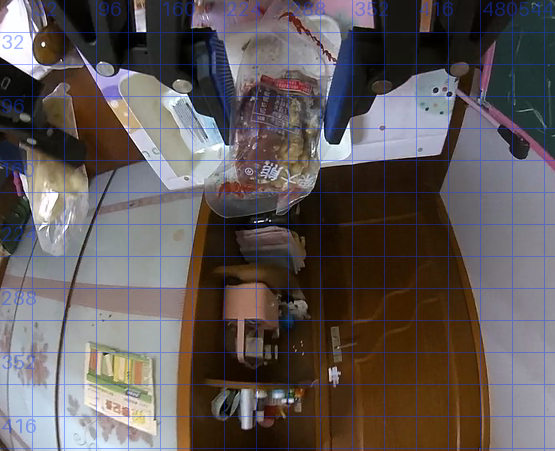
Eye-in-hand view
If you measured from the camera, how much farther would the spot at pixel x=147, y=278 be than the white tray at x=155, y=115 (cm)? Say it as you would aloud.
fifty-seven centimetres

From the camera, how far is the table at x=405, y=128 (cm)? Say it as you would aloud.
forty-six centimetres

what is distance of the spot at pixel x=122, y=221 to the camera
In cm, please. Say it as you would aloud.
one hundred seventeen centimetres

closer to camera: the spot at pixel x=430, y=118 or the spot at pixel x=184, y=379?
the spot at pixel x=430, y=118

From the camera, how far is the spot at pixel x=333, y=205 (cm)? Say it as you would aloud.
one hundred sixty-nine centimetres

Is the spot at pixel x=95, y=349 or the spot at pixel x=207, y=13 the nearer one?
the spot at pixel x=207, y=13

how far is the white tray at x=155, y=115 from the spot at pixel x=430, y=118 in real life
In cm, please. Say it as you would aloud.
fifty-two centimetres

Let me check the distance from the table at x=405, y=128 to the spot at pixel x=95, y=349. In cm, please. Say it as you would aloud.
one hundred twenty-nine centimetres

